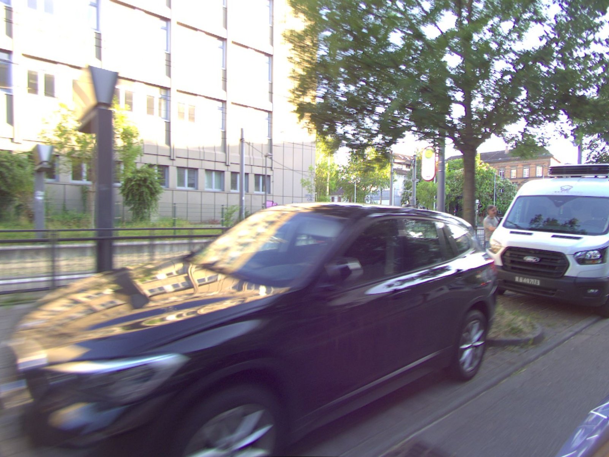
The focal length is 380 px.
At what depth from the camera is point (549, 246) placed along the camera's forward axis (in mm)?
6324

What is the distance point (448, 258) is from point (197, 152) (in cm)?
2663

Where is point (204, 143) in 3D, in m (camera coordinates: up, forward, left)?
(6.19, 28.26, 7.52)

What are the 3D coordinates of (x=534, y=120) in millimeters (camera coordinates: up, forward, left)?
(1562, 5705, -3448)

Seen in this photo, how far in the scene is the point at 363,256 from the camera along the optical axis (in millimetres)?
3267

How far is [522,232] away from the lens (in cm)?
687

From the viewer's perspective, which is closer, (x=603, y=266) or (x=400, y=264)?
(x=400, y=264)

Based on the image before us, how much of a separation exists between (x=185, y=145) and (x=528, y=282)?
990 inches

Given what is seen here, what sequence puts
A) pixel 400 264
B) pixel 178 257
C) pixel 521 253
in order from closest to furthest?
pixel 178 257
pixel 400 264
pixel 521 253

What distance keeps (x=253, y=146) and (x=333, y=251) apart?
93.7 ft

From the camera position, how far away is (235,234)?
11.4 feet

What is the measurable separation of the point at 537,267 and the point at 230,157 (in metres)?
25.7

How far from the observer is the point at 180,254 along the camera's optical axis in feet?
11.0

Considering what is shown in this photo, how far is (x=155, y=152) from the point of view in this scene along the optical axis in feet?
84.5

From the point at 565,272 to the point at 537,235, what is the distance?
0.74m

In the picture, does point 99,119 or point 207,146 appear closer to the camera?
point 99,119

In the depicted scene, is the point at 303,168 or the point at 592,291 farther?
the point at 303,168

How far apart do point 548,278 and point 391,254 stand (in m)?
4.52

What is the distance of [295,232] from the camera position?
290cm

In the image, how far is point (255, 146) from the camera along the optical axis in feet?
102

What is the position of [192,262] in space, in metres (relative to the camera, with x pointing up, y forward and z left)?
(-0.26, 3.03, 0.90)

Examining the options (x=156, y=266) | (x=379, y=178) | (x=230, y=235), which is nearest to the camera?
(x=156, y=266)

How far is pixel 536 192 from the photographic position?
305 inches
